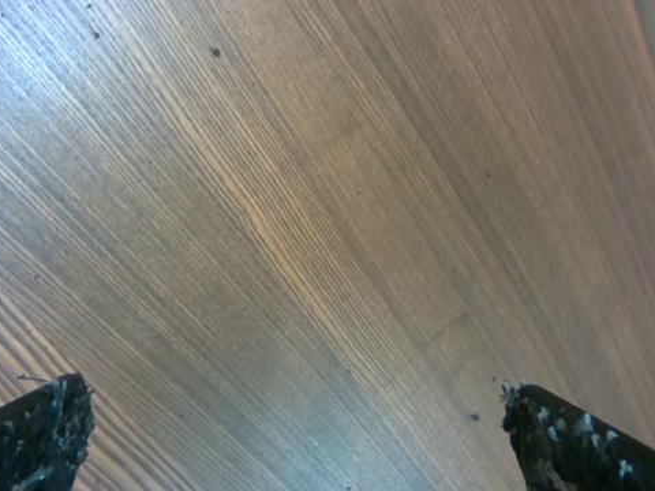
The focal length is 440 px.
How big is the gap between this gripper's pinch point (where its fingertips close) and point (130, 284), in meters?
0.180

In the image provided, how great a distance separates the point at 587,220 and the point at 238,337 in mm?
315

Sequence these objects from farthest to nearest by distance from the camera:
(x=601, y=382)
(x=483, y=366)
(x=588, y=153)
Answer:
(x=601, y=382) > (x=588, y=153) > (x=483, y=366)

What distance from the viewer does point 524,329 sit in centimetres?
37.4

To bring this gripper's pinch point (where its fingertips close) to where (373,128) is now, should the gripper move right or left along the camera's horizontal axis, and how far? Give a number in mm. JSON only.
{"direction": "right", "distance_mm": 35}

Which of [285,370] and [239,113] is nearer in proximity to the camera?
[239,113]

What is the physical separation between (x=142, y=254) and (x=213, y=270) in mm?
41

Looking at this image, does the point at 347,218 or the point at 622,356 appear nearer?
the point at 347,218

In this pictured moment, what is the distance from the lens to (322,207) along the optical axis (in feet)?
0.936

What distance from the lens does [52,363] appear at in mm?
229

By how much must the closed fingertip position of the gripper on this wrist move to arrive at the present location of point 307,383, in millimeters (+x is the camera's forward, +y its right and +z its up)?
(199, -8, -58)

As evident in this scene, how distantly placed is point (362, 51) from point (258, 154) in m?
0.097

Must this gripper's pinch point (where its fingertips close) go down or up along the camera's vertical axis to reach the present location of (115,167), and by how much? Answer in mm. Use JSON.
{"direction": "up", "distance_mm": 76}

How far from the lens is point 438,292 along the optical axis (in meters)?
0.332

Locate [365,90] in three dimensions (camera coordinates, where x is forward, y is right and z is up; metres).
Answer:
(0.289, 0.024, 0.101)

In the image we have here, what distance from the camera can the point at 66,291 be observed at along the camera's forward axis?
0.748 feet

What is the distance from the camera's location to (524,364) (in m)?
0.378

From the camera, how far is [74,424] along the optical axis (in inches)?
3.38

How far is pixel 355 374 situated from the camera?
0.309 meters

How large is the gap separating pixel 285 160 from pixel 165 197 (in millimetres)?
75

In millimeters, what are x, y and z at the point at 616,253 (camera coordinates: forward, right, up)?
(412, 262, -7)

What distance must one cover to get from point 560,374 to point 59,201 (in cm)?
41.1

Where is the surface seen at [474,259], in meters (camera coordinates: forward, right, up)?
(0.343, 0.112, -0.011)

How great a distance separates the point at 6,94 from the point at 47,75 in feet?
0.069

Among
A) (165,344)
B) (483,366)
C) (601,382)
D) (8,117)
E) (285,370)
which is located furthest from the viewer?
(601,382)

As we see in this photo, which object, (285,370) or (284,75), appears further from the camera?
(285,370)

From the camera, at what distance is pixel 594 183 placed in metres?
0.389
